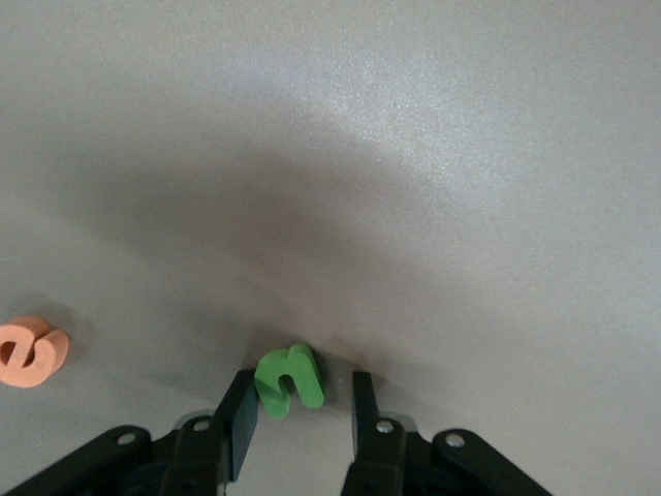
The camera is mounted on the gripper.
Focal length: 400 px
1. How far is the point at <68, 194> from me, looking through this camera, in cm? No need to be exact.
14 centimeters
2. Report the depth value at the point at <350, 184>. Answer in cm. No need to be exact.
14 centimeters
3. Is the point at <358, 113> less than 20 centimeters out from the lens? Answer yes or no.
yes
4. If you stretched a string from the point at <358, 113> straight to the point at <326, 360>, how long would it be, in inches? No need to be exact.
4 inches
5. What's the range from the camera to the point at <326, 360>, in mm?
156 millimeters
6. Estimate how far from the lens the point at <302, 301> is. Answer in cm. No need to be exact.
15 centimeters
